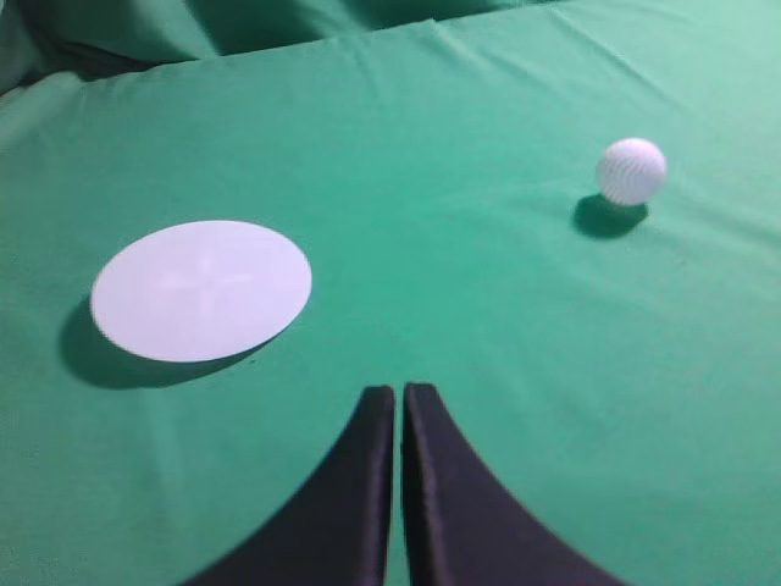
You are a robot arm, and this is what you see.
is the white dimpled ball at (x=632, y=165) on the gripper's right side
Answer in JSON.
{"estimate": true}
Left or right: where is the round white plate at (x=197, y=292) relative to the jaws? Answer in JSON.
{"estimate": "left"}
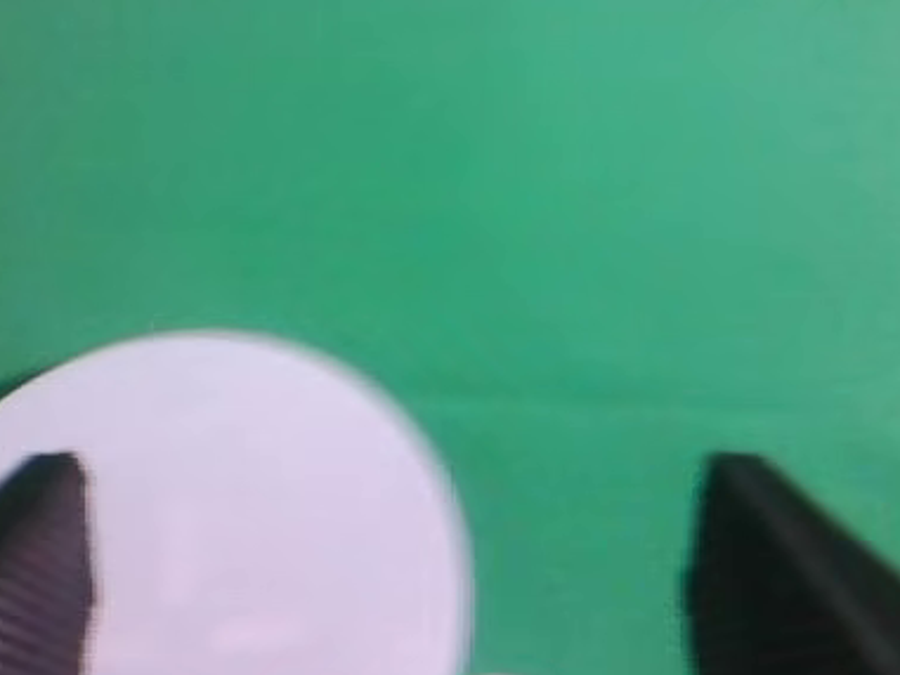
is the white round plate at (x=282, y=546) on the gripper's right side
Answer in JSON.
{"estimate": false}
